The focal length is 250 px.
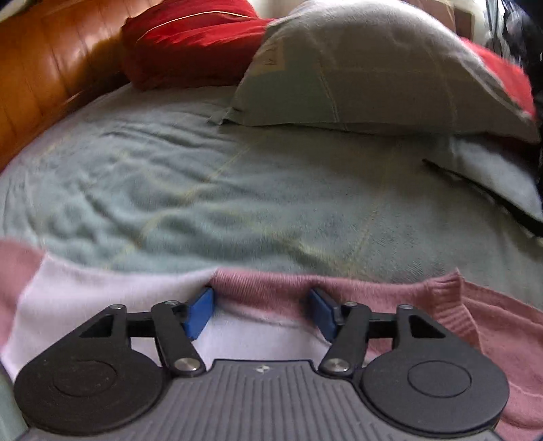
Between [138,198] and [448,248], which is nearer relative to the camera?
[448,248]

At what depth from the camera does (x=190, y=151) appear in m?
0.281

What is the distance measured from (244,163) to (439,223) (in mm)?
201

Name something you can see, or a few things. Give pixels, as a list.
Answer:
- pink collar band (265, 288)

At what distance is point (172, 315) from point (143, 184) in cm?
20.4

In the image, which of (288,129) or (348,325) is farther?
(288,129)

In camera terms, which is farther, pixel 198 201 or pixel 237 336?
pixel 198 201

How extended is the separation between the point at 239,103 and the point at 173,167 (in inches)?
6.22

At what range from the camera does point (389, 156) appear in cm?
25.2

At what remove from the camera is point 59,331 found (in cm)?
11.5

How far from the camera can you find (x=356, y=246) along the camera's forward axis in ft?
0.582

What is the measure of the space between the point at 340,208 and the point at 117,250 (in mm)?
189

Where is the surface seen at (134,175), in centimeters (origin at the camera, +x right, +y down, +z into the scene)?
(-14.7, -6.7, 25.8)

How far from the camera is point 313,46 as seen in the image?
0.905 feet

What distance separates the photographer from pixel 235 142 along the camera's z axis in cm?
28.6

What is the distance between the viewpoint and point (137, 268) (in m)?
0.171

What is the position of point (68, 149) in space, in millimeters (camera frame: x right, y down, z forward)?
(-367, -158, 352)

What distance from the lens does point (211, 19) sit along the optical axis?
515 millimetres
